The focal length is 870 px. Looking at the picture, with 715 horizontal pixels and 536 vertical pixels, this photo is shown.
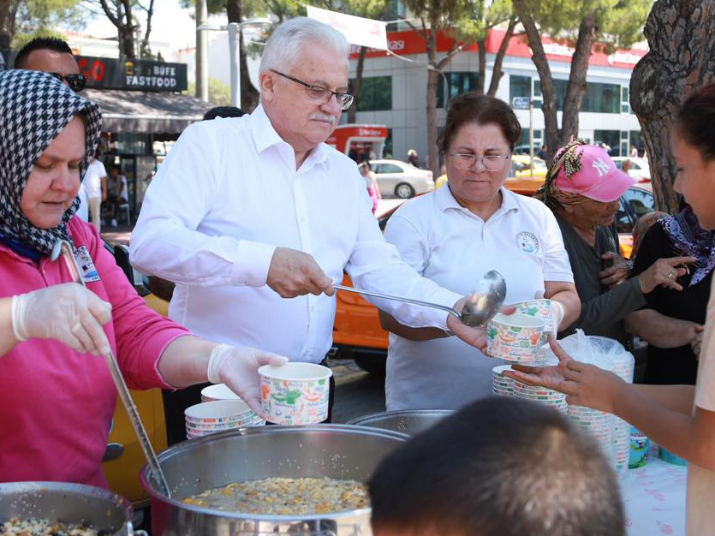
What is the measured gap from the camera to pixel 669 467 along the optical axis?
2.70 m

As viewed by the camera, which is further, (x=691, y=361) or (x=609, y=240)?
(x=609, y=240)

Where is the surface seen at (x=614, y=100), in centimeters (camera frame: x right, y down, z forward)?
(1324, -866, 4536)

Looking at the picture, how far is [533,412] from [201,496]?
89cm

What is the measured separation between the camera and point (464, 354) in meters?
3.00

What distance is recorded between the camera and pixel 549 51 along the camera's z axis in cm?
3957

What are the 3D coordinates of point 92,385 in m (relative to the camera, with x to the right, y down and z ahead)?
(-0.58, 0.26, 1.89)

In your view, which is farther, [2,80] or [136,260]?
[136,260]

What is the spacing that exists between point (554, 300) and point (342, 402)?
402 centimetres

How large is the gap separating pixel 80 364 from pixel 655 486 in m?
1.63

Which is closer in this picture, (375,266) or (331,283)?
(331,283)

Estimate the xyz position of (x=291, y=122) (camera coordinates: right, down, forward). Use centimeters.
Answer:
(-21, -46, 275)

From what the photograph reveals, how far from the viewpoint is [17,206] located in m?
1.78

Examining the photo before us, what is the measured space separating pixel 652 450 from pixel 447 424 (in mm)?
1966

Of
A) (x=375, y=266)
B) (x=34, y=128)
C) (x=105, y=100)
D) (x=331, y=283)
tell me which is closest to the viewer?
(x=34, y=128)

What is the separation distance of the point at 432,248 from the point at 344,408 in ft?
12.1

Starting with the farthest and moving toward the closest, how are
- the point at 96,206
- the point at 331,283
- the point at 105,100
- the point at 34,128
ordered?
the point at 105,100 → the point at 96,206 → the point at 331,283 → the point at 34,128

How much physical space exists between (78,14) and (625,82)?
90.0 feet

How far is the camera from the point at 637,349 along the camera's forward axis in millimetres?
6549

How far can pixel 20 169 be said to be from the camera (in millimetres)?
1732

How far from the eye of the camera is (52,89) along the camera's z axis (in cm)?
175

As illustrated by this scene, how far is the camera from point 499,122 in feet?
9.99

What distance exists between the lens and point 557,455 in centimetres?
104
